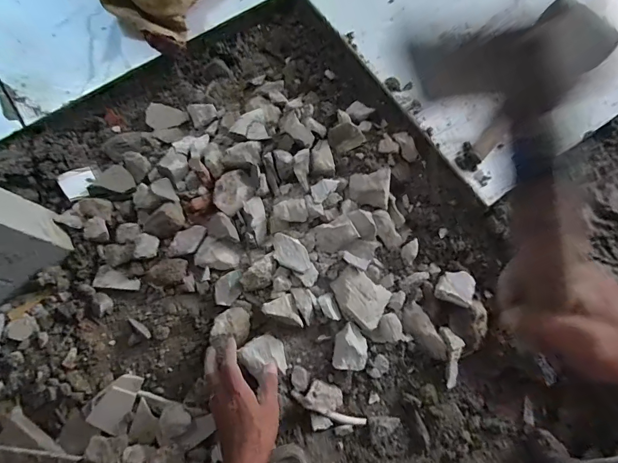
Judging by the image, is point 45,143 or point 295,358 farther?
point 45,143

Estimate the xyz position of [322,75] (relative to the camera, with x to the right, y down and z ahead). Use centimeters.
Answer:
(2.4, -27.3, 66.1)

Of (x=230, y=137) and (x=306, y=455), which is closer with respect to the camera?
(x=306, y=455)

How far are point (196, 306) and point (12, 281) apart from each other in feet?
0.89

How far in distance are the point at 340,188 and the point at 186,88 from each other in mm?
324

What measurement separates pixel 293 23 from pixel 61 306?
24.03 inches

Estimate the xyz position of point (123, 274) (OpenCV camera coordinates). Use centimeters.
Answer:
(-28.6, 6.6, 58.1)

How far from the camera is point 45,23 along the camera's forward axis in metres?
0.63

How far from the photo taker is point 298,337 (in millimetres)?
554

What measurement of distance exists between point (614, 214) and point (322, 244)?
424mm

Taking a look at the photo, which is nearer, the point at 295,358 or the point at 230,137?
the point at 295,358

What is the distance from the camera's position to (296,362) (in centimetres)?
53.9

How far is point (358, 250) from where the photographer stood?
1.863 ft

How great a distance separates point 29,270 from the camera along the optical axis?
21.67 inches

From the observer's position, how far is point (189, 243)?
576 mm

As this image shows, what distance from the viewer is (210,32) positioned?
25.41 inches

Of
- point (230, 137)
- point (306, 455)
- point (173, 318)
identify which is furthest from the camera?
point (230, 137)

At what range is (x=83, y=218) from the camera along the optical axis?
1.943 ft

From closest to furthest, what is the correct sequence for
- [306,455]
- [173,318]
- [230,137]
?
1. [306,455]
2. [173,318]
3. [230,137]

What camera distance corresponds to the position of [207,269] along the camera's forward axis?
1.872ft

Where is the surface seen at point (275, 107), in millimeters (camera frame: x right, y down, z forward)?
(-57, -212, 648)

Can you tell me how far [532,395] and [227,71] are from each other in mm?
705

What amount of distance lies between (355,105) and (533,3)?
14.51 inches
